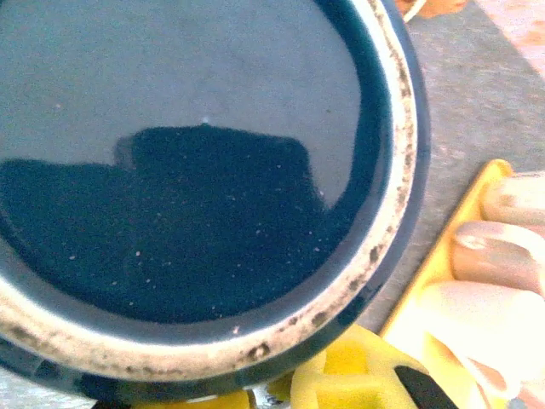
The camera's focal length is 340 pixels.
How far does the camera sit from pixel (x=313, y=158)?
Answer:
roughly 6.4cm
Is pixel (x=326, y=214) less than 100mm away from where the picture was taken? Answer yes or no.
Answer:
yes
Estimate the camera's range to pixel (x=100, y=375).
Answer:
roughly 4.8cm
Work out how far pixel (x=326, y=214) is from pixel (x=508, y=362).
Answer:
roughly 35.4cm
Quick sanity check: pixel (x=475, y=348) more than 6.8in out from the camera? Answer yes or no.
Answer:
yes
